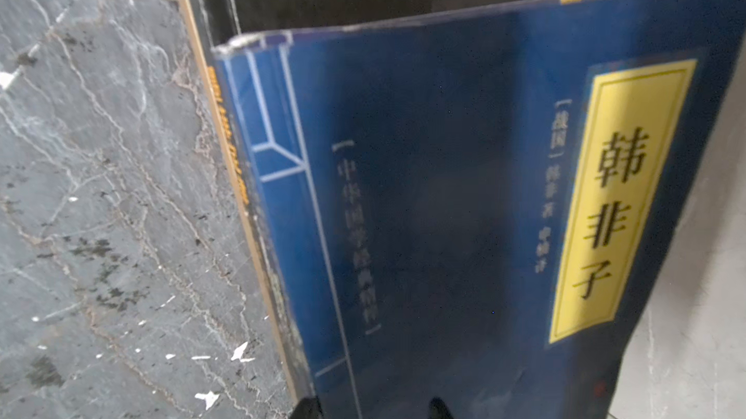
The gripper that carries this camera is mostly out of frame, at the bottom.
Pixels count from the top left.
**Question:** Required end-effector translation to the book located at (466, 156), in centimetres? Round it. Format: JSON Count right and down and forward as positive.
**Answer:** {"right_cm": 2, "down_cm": -6, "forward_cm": 2}

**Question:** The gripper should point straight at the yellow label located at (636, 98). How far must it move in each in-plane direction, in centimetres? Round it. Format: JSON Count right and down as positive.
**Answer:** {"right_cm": 7, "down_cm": -7}

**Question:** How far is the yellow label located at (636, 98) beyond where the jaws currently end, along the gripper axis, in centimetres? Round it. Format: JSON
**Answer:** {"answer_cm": 3}

